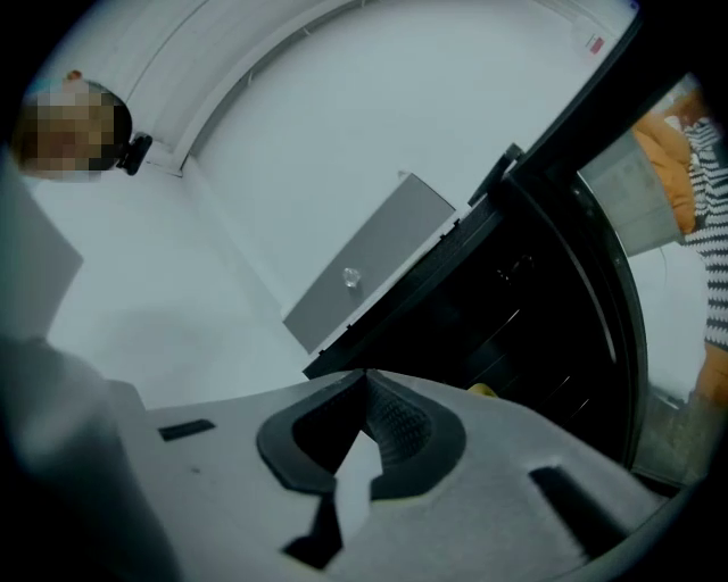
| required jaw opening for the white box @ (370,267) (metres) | 0.066 |
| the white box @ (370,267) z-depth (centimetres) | 17.8 |
